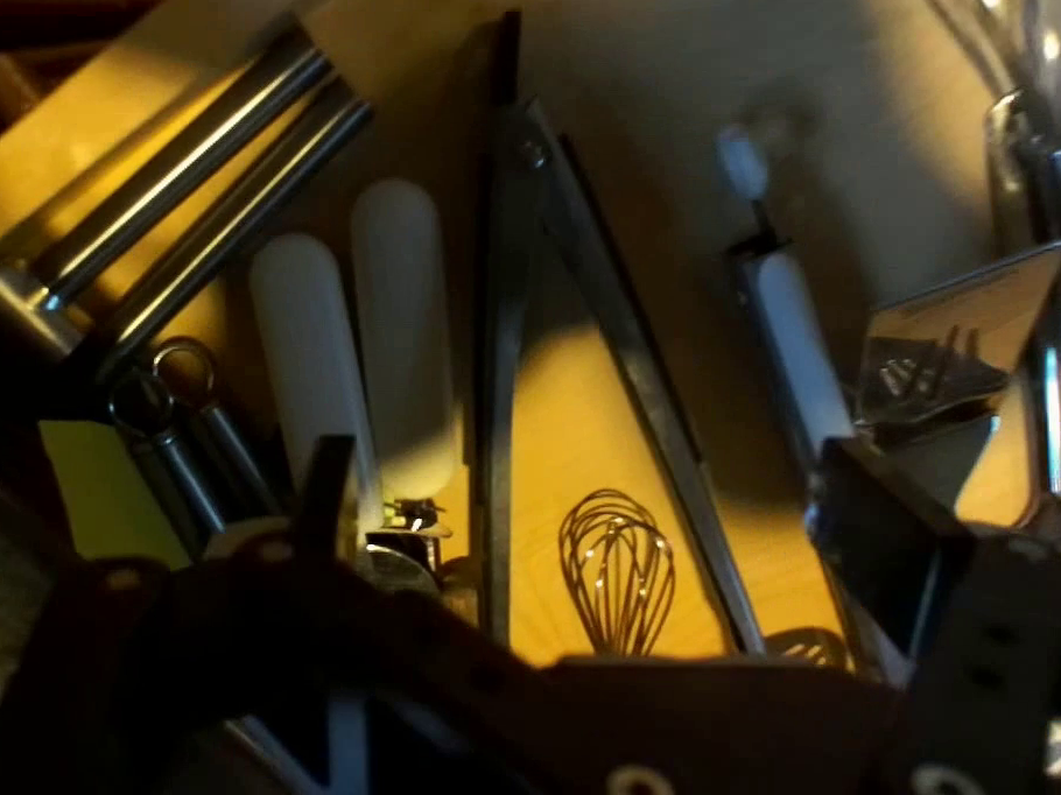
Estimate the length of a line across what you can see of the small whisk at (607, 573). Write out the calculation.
Actual size ≈ 4.2 cm
Edges: (563, 579), (674, 566)
Apparent size = √((674 − 563)² + (579 − 566)²) = 112 px
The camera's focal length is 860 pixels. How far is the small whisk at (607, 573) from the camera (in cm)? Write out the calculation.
Depth = focal length × actual size ÷ apparent size = 860 × 4.2 ÷ 112 = 32.2 cm
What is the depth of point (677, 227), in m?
0.275
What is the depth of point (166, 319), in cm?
27.3
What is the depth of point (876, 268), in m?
0.277
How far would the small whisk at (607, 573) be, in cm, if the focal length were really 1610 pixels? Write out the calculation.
Depth = focal length × actual size ÷ apparent size = 1610 × 4.2 ÷ 112 = 60.4 cm
